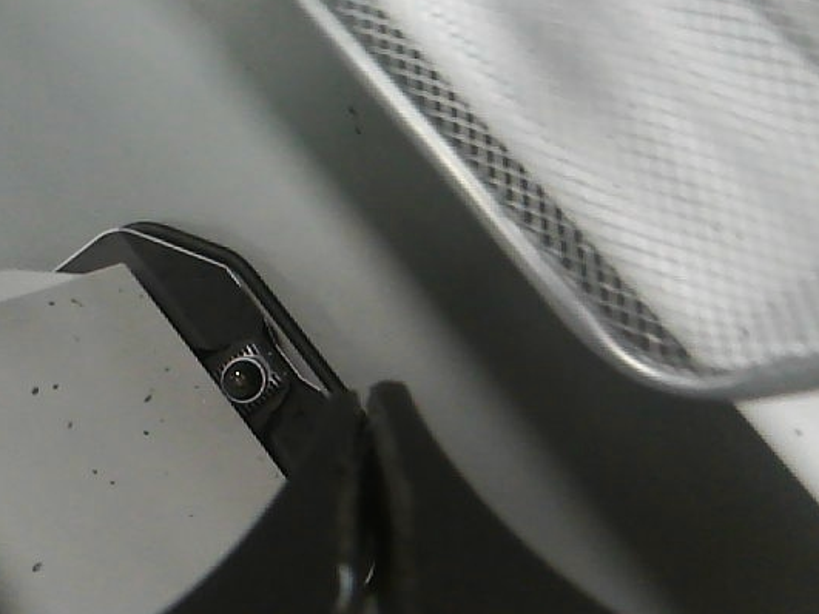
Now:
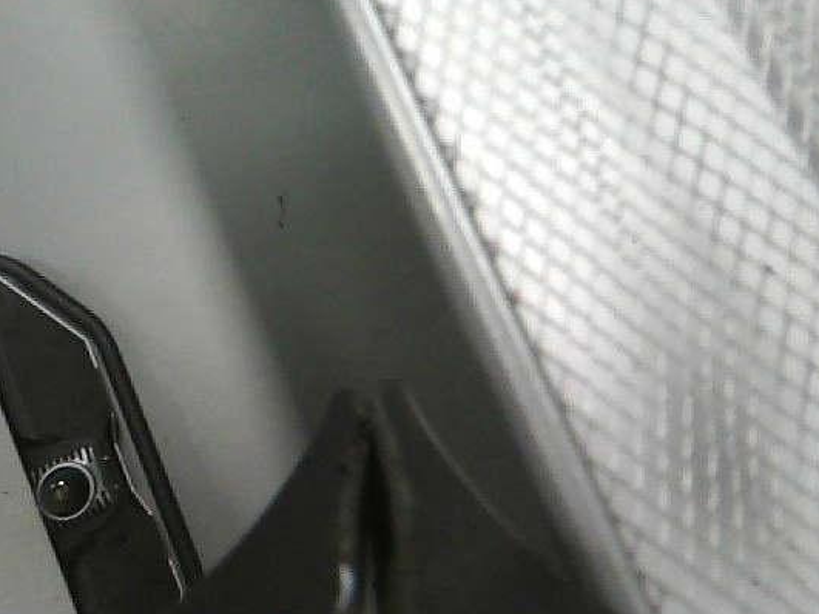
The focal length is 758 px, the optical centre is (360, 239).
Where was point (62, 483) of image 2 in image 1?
[238, 373]
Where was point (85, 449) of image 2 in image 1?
[249, 346]
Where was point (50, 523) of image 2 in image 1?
[239, 407]
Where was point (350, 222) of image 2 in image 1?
hidden
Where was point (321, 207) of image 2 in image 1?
hidden
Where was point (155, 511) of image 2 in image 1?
[322, 387]
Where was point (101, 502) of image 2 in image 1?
[273, 383]
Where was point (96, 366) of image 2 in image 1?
[240, 286]
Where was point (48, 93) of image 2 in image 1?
[135, 82]
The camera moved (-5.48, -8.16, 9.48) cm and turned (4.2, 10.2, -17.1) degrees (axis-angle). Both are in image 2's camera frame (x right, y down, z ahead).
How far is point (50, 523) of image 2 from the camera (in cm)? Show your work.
Same point in image 1: (239, 407)
Lens distortion: small
Without the rotation = (239, 407) rotated by (-4.2, -10.2, 17.1) degrees = (36, 409)
Parallax in y = 409 − 523 = -114 px
Pixels from centre = 409 − 239 = 170 px
Depth = (focal length × move down − pixels from centre × move ahead) ÷ parallax = (758 × (-8.16) − 170 × 9.48) ÷ (-114) = (-6185.28 − 1611.6) ÷ (-114) = -7796.88 ÷ (-114) = 68.4 cm
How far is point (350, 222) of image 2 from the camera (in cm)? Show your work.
Same point in image 1: hidden, so can't triangulate
Depth ≈ 95.7 cm
